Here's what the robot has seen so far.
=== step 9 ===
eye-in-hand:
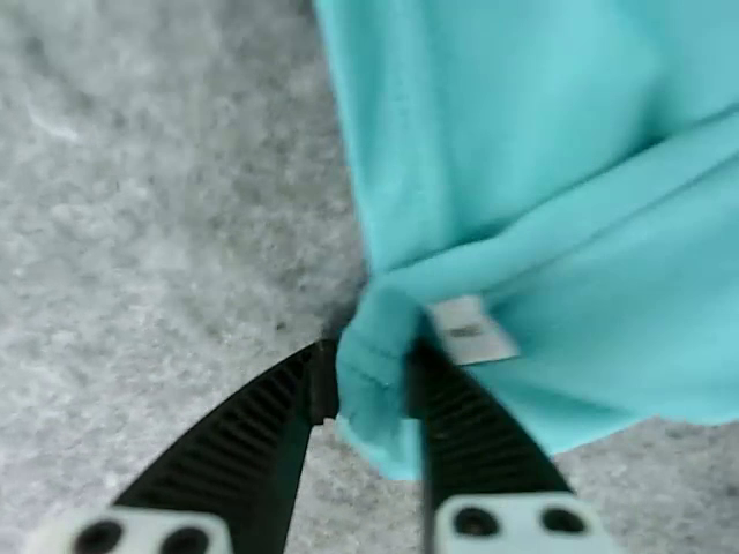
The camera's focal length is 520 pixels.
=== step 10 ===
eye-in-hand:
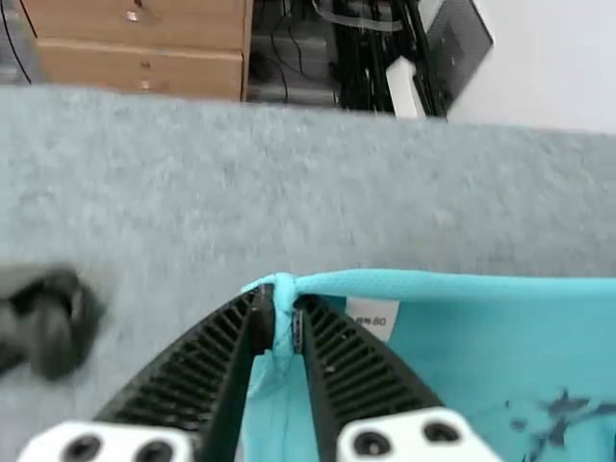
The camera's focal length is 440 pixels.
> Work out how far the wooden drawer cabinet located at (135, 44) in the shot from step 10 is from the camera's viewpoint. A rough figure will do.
109 centimeters
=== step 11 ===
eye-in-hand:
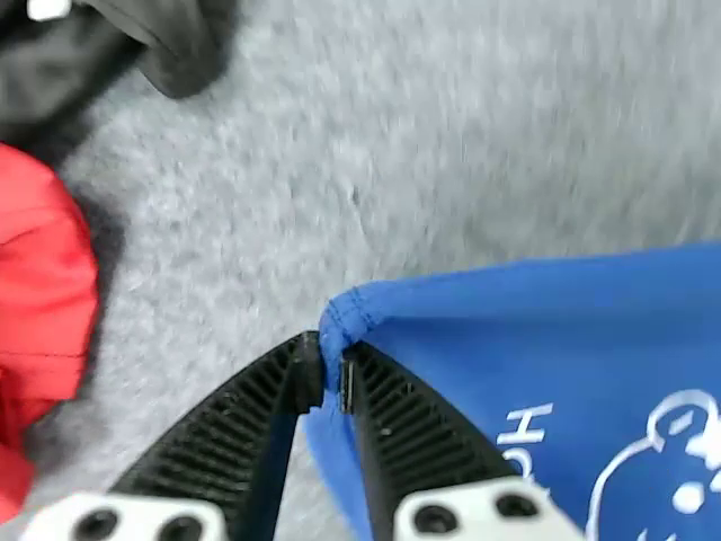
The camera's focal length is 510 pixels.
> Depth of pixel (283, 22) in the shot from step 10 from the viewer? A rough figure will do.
155 centimeters
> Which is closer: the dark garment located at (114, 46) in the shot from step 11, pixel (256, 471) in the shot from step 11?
pixel (256, 471) in the shot from step 11
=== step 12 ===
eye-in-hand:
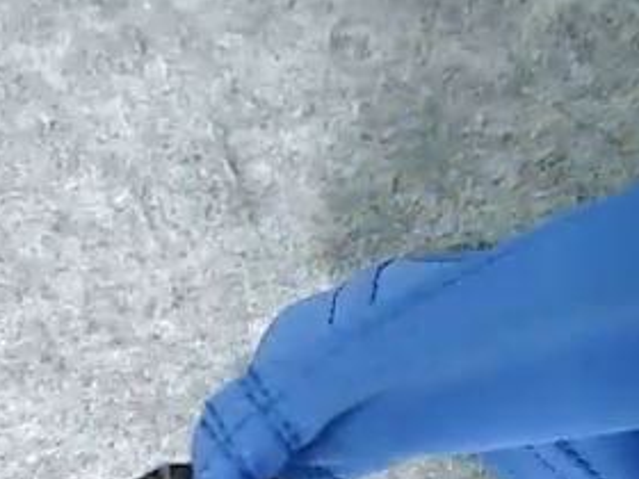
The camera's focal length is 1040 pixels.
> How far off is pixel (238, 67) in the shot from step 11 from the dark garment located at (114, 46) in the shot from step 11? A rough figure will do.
4 centimeters
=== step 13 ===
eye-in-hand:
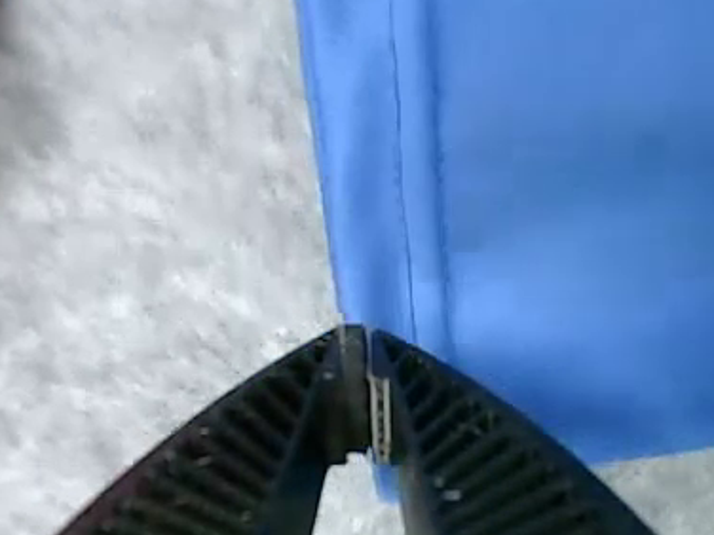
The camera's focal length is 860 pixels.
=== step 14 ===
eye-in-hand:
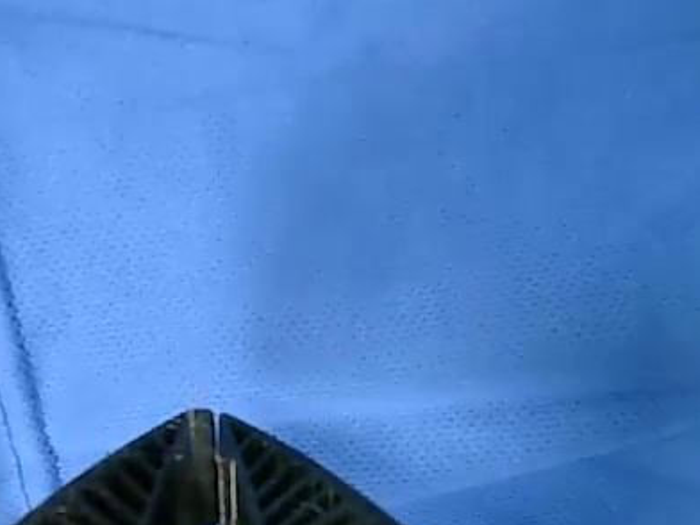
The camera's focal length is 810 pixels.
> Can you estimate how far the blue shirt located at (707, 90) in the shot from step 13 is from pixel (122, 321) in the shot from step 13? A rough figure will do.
11 centimeters
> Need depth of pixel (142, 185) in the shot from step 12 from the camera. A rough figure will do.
19 centimeters
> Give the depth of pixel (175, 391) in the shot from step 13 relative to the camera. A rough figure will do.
17 centimeters
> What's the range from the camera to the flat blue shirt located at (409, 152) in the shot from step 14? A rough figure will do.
15 centimeters
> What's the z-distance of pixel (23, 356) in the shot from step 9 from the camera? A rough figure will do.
11 centimeters
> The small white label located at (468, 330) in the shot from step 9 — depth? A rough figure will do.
11 centimeters
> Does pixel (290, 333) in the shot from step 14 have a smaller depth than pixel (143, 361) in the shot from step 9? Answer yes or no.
no
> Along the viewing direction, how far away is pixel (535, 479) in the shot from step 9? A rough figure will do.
8 centimeters
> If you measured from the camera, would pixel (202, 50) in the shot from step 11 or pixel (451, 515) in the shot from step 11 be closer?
pixel (451, 515) in the shot from step 11
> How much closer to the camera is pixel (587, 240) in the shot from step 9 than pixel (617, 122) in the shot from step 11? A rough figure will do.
10 centimeters
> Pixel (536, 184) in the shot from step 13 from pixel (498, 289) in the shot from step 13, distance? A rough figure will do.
2 centimeters
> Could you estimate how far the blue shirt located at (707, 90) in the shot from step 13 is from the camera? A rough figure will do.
14 centimeters
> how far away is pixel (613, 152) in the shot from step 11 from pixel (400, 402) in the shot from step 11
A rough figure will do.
15 centimeters
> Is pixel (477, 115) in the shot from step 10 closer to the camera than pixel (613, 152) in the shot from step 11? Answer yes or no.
no
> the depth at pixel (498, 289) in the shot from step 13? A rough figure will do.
15 centimeters
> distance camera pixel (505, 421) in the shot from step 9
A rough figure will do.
10 centimeters
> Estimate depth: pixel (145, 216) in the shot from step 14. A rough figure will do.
14 centimeters
